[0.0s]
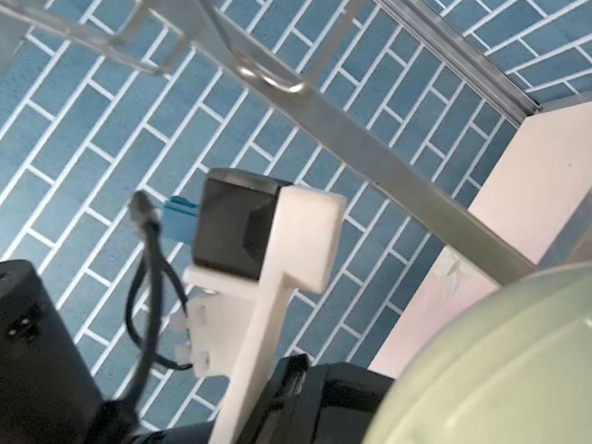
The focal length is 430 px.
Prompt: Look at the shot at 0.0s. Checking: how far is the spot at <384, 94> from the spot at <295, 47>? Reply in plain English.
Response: I get 5.6 inches.

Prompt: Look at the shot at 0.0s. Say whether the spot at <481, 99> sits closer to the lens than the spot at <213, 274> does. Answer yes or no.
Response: No

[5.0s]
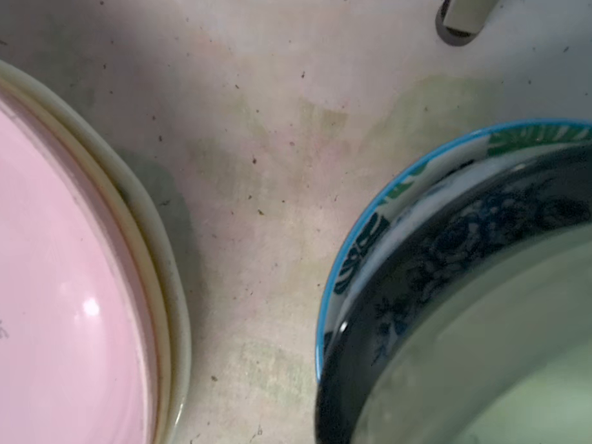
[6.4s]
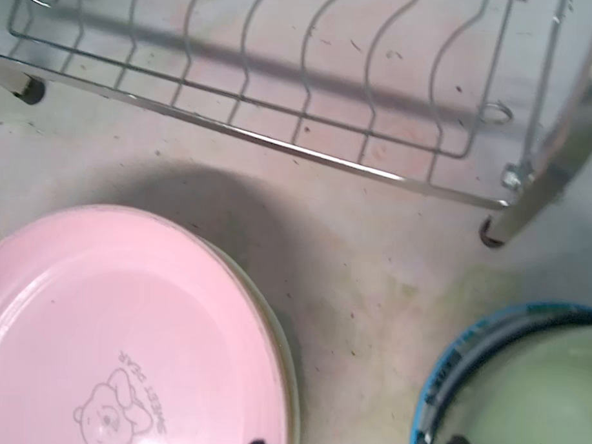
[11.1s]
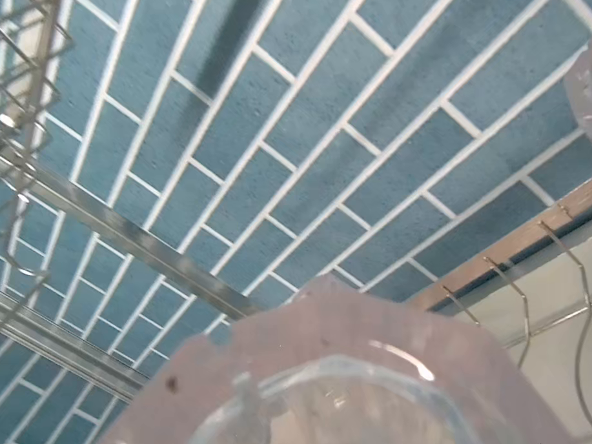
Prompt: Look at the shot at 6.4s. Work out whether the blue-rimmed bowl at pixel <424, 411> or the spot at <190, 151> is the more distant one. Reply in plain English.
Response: The spot at <190, 151>.

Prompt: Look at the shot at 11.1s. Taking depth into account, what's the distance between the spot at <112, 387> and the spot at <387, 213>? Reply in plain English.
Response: About 21.1 inches apart.

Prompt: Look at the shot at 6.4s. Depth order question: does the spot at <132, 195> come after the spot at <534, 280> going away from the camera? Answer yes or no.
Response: Yes

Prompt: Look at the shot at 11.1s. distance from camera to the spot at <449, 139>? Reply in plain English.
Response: About 12.1 inches from the camera.

